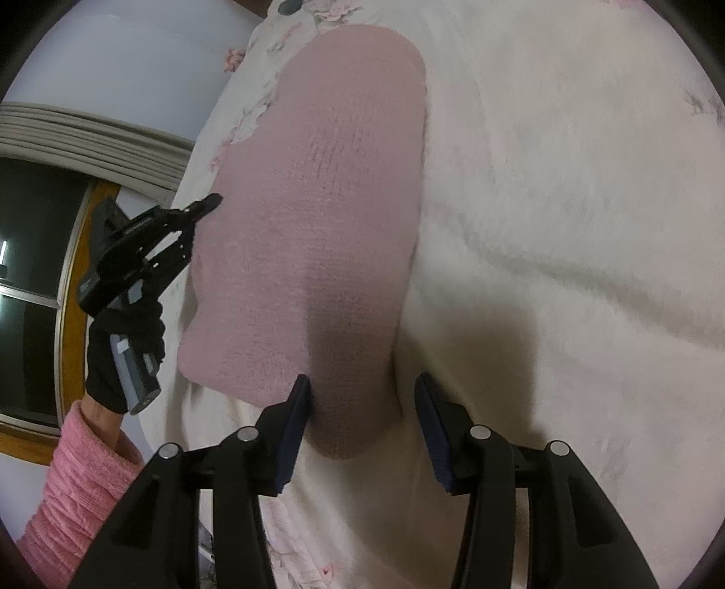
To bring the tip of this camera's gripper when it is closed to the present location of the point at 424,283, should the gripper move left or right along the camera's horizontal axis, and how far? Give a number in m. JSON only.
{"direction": "right", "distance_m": 0.027}

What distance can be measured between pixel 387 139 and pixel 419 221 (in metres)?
0.049

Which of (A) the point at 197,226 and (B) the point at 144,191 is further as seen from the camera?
(B) the point at 144,191

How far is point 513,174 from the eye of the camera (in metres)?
0.102

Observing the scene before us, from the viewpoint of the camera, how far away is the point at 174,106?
905 mm

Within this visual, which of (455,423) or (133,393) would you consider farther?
(133,393)

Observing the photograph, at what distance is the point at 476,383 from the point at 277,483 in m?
0.078

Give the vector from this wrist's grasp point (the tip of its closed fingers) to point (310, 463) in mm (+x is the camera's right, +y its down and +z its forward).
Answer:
(-32, 53, 13)

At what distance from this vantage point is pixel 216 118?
24.82 inches

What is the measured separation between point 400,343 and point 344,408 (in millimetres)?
39

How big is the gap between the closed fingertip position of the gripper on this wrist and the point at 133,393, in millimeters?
205

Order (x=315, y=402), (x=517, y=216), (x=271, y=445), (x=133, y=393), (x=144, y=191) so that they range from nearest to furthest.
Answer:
1. (x=271, y=445)
2. (x=517, y=216)
3. (x=315, y=402)
4. (x=133, y=393)
5. (x=144, y=191)

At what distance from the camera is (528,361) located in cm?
8.6

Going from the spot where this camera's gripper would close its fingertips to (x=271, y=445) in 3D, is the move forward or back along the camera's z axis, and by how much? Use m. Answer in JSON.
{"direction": "back", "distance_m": 0.054}

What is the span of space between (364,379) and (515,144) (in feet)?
0.439

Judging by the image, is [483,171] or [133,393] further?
[133,393]

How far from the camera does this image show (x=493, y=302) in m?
0.100

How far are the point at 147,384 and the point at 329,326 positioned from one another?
7.68 inches

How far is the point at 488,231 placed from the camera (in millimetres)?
107

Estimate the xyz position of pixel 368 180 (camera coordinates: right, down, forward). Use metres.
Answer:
(0.003, -0.063, 0.126)

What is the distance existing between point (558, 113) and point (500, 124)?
0.114ft

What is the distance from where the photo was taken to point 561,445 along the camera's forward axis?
62 mm

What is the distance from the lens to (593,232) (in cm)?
7.4

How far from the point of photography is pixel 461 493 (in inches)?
2.52

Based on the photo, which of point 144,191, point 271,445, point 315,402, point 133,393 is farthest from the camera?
point 144,191

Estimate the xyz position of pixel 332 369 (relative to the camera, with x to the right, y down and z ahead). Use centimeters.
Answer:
(-1.3, 2.6, 12.0)

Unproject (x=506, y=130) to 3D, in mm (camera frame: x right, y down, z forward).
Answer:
(73, -91, 106)
